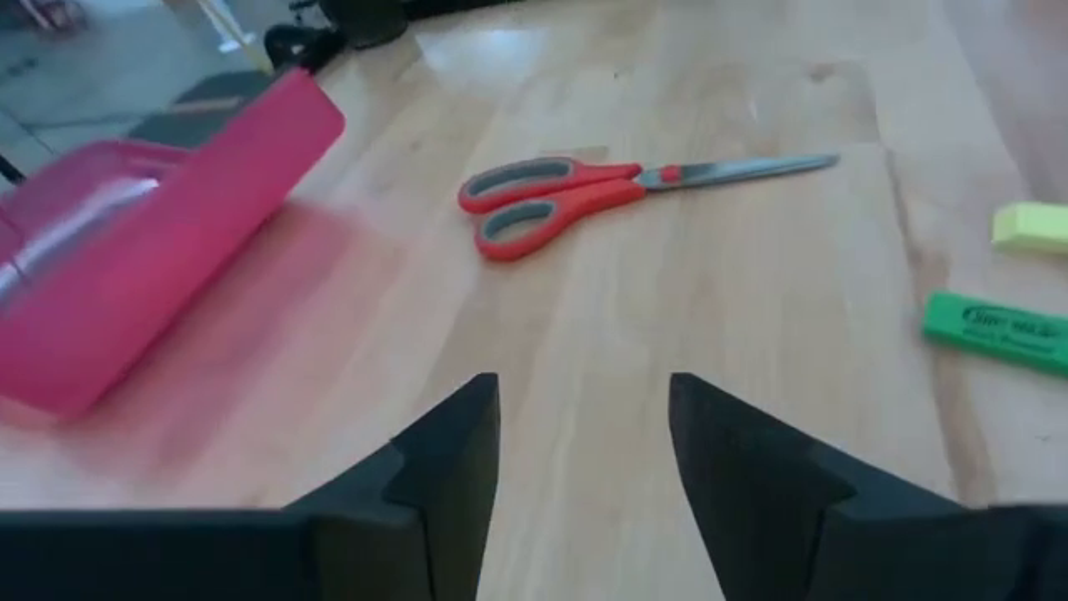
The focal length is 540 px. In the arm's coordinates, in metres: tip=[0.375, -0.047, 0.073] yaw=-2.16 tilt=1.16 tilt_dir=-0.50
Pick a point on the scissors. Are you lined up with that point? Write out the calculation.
Scissors: pixel (551, 191)
Spot straight below the gripper: (628, 553)
Error right in the image ~ -0.017 m
Error up in the image ~ 0.188 m
Image right, in the arm's axes = (cos(yaw), sin(yaw)) = (cos(-2.16), sin(-2.16)) = (-0.556, -0.831)
Image up, in the arm's axes = (-sin(yaw), cos(yaw)) = (0.831, -0.556)
Move = error right * image right + error up * image up = -0.017 * (-0.556, -0.831) + 0.188 * (0.831, -0.556) = (0.166, -0.090) m
New position = tip + move = (0.375, -0.047) + (0.166, -0.090) = (0.541, -0.137) m
Length of the move = sqrt(0.166**2 + (-0.090)**2) = 0.189 m
Lined up (within 0.02 m)? 0.189 >= 0.02, so no
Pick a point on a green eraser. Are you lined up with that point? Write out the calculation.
Green eraser: pixel (1013, 334)
Spot straight below the gripper: (628, 553)
Error right in the image ~ 0.134 m
Error up in the image ~ 0.053 m
Image right, in the arm's axes = (cos(yaw), sin(yaw)) = (cos(-2.16), sin(-2.16)) = (-0.556, -0.831)
Image up, in the arm's axes = (-sin(yaw), cos(yaw)) = (0.831, -0.556)
Move = error right * image right + error up * image up = 0.134 * (-0.556, -0.831) + 0.053 * (0.831, -0.556) = (-0.030, -0.141) m
New position = tip + move = (0.375, -0.047) + (-0.030, -0.141) = (0.345, -0.188) m
Length of the move = sqrt((-0.030)**2 + (-0.141)**2) = 0.144 m
Lined up (within 0.02 m)? 0.144 >= 0.02, so no
